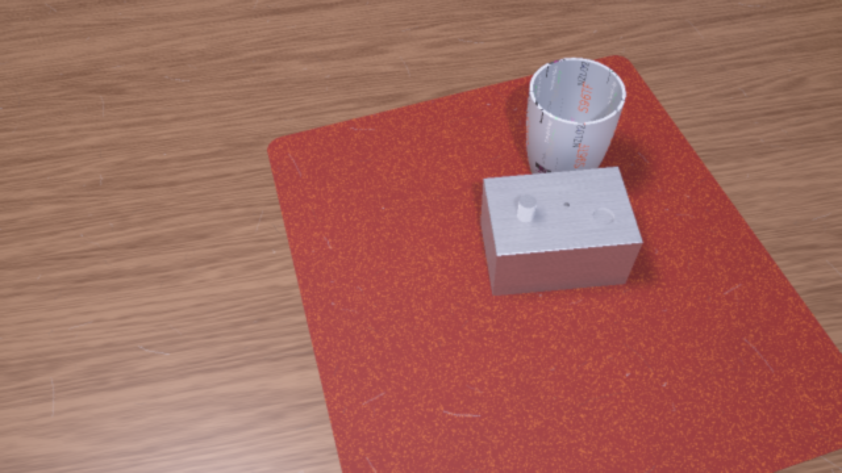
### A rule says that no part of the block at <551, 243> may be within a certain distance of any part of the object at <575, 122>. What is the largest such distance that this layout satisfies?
About 1.4 centimetres.

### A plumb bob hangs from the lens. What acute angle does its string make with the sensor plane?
About 56 deg.

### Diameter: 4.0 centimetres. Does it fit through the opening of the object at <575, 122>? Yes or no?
Yes.

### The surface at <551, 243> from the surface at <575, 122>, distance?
About 9.0 centimetres.

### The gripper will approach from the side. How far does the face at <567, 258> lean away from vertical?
About 0 deg.

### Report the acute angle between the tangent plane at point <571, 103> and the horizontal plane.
About 86 deg.

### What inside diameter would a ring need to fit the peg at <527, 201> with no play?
About 1.2 centimetres.

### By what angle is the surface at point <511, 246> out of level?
About 1 deg.

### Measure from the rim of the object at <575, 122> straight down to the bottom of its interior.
About 8.7 centimetres.

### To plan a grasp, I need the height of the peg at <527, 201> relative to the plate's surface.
About 1.7 centimetres.

